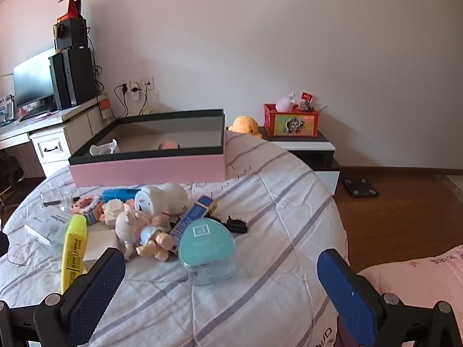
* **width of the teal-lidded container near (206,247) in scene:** 0.051 m
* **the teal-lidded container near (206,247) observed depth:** 0.200 m
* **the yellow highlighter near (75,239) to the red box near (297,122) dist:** 1.326 m
